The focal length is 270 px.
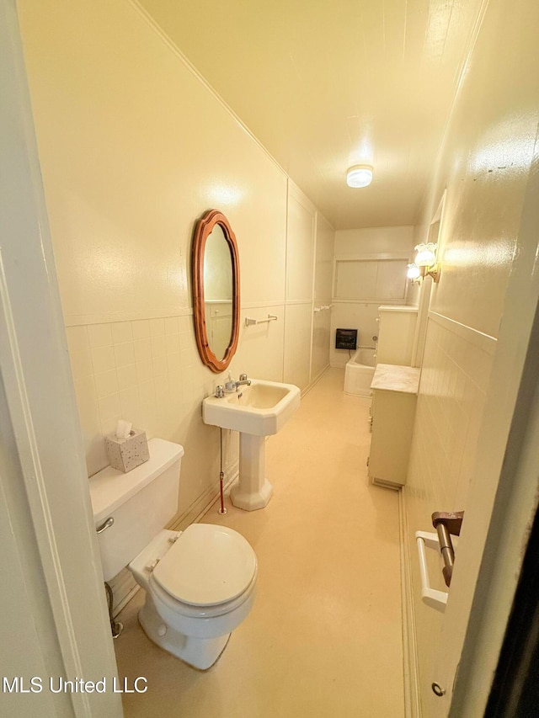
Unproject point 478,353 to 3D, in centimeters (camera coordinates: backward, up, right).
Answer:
(-73, 2, 57)

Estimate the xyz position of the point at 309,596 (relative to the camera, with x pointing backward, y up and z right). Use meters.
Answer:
(-1.33, -1.17, 0.20)

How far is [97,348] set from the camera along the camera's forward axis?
1.07 m

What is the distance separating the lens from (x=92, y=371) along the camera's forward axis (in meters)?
1.05

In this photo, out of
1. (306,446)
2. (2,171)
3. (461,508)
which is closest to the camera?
(2,171)

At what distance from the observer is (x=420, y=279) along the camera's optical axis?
8.29ft

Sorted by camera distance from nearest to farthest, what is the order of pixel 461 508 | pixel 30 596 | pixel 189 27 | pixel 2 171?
1. pixel 2 171
2. pixel 30 596
3. pixel 461 508
4. pixel 189 27

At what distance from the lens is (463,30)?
3.79 ft

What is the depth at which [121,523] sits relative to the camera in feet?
3.27

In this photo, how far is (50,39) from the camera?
0.85 meters

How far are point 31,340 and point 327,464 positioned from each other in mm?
2306

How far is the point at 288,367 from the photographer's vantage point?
10.2 feet

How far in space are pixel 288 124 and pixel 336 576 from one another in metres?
2.77

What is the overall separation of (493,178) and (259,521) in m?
1.97

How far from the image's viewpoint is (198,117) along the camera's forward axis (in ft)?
4.75

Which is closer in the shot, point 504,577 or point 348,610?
point 504,577

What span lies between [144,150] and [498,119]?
1.27 m

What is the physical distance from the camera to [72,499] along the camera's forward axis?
535mm

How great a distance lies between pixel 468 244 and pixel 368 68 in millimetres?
1158

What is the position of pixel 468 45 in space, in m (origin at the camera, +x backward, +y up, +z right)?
(-1.21, 1.40, 0.89)

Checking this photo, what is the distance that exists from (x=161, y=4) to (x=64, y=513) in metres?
1.80

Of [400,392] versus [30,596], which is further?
[400,392]

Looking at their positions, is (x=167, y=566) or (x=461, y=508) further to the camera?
(x=167, y=566)
